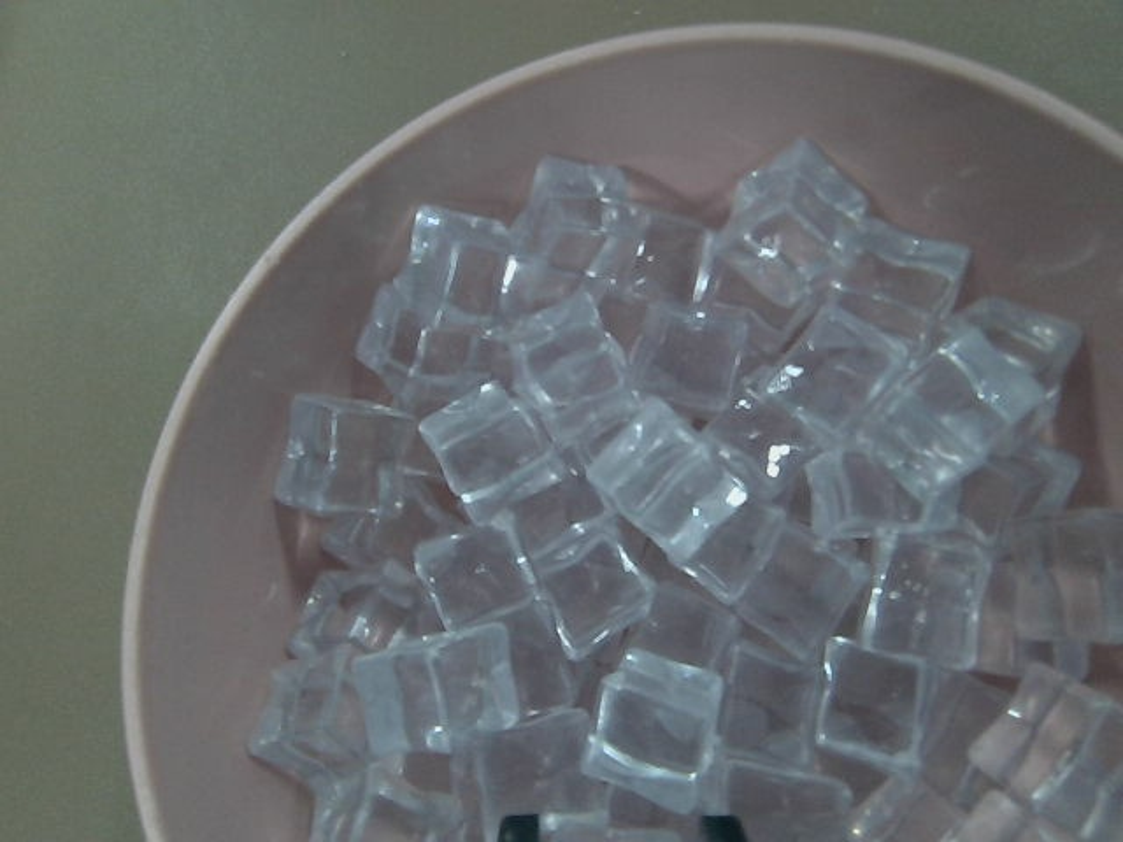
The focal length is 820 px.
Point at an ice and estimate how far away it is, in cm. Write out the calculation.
Location: (344, 439)
Opposite edges: (333, 514), (356, 400)
Span in pixels = √((356 - 333)² + (514 - 400)²) = 116 px
True span ≈ 2.4 cm
Depth = focal length × true span / span in pixels = 820 × 2.4 / 116 = 17.0 cm
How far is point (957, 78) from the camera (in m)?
0.143
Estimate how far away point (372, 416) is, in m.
0.172
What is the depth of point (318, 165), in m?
0.277
